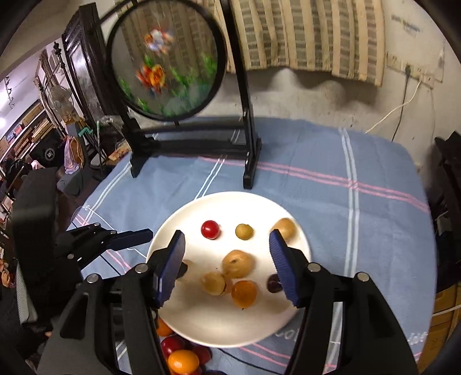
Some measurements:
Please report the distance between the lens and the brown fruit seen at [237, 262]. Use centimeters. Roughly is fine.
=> 23 cm
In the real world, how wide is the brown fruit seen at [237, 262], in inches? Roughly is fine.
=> 2 in
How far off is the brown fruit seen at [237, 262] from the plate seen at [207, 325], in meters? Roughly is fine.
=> 0.11 m
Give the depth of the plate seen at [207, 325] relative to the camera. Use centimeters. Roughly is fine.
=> 20 cm
